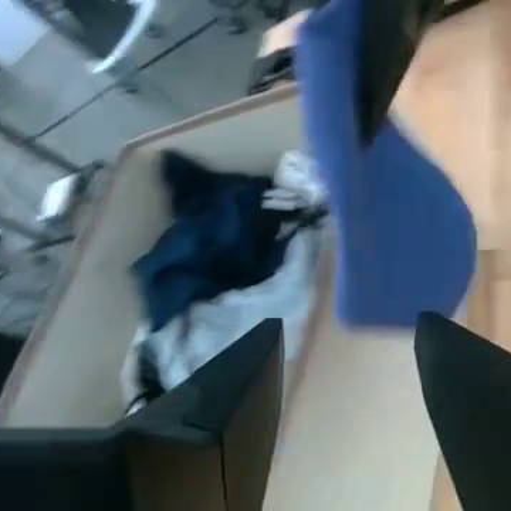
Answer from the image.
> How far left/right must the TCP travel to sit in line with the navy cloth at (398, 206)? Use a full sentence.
The lateral offset of the navy cloth at (398, 206) from the gripper fingertips is 1.8 centimeters to the right.
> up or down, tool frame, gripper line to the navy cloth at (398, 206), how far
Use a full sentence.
On the wrist cam picture, the navy cloth at (398, 206) is away from where the fingers aim, vertically, by 2.0 centimeters up.
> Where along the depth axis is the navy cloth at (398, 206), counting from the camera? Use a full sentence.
The navy cloth at (398, 206) is at a depth of 15.1 centimeters.
